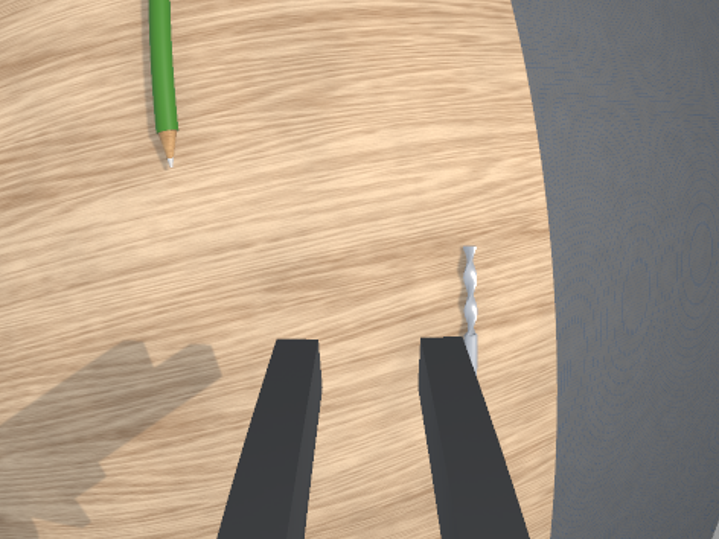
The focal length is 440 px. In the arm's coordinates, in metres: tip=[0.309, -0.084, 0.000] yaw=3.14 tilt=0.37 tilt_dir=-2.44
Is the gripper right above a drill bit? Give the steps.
Drill bit: pixel (471, 305)
Going straight down, the gripper lands at: (308, 285)
Offset right in the picture ≈ 0.081 m
Offset up in the picture ≈ -0.016 m
Picture right, in the arm's axes = (cos(yaw), sin(yaw)) = (cos(3.14), sin(3.14)) = (-1.000, 0.002)
Picture up, in the arm's axes = (-sin(yaw), cos(yaw)) = (-0.002, -1.000)
Move = offset right × picture right + offset up × picture up = 0.081 × (-1.000, 0.002) + (-0.016) × (-0.002, -1.000) = (-0.081, 0.016) m
Target = tip + move = (0.309, -0.084) + (-0.081, 0.016) = (0.228, -0.068) m
Distance to move = √((-0.081)² + 0.016²) = 0.083 m
Lined up (within 0.02 m)? 0.083 ≥ 0.02, so no
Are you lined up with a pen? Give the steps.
Pen: pixel (162, 54)
Going straight down, the gripper lands at: (308, 285)
Offset right in the picture ≈ -0.063 m
Offset up in the picture ≈ 0.104 m
Picture right, in the arm's axes = (cos(yaw), sin(yaw)) = (cos(3.14), sin(3.14)) = (-1.000, 0.002)
Picture up, in the arm's axes = (-sin(yaw), cos(yaw)) = (-0.002, -1.000)
Move = offset right × picture right + offset up × picture up = -0.063 × (-1.000, 0.002) + 0.104 × (-0.002, -1.000) = (0.063, -0.104) m
Target = tip + move = (0.309, -0.084) + (0.063, -0.104) = (0.372, -0.188) m
Distance to move = √(0.063² + (-0.104)²) = 0.122 m
Lined up (within 0.02 m)? 0.122 ≥ 0.02, so no
